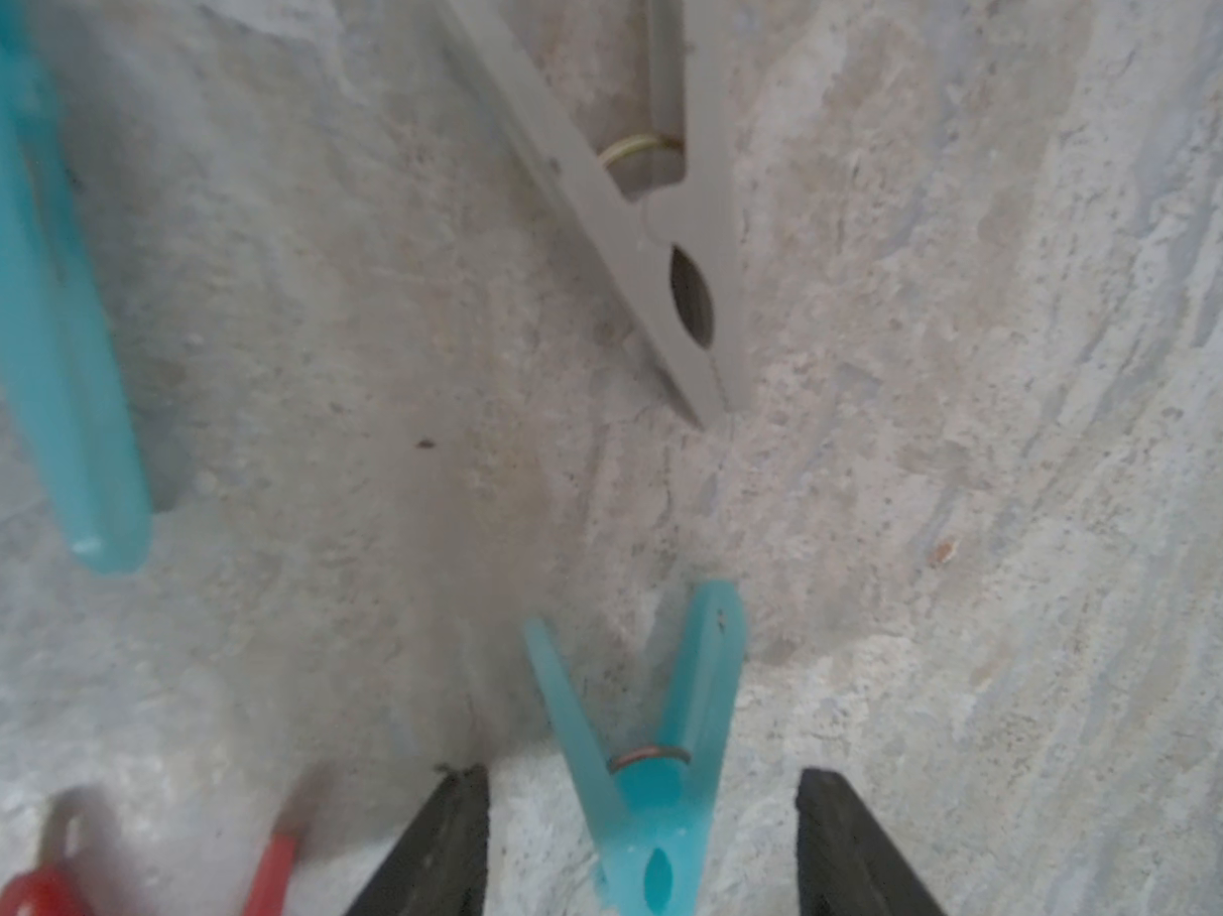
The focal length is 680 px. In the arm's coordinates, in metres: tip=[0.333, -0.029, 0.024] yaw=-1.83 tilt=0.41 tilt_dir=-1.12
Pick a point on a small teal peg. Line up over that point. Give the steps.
Small teal peg: pixel (650, 861)
Going straight down, the gripper lands at: (642, 796)
Offset right in the image ≈ 0.001 m
Offset up in the image ≈ -0.010 m
Image right, in the arm's axes = (cos(yaw), sin(yaw)) = (cos(-1.83), sin(-1.83)) = (-0.256, -0.967)
Image up, in the arm's axes = (-sin(yaw), cos(yaw)) = (0.967, -0.256)
Move = offset right · image right + offset up · image up = 0.001 · (-0.256, -0.967) + (-0.010) · (0.967, -0.256) = (-0.010, 0.002) m
Goal = tip + move = (0.333, -0.029) + (-0.010, 0.002) = (0.323, -0.027) m
Distance to move = √((-0.010)² + 0.002²) = 0.010 m
Already lined up (within 0.02 m)? 0.010 < 0.02, so yes
